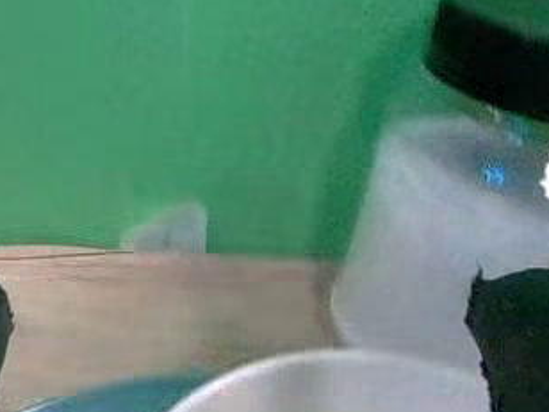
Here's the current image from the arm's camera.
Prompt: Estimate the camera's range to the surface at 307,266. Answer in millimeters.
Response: 372

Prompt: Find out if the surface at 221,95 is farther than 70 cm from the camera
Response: no

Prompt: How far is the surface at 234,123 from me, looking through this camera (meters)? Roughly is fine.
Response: 0.34

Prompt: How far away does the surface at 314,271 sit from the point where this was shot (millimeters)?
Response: 368

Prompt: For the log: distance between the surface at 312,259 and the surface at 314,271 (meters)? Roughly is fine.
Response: 0.01

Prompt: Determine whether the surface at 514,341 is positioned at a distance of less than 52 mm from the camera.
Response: no

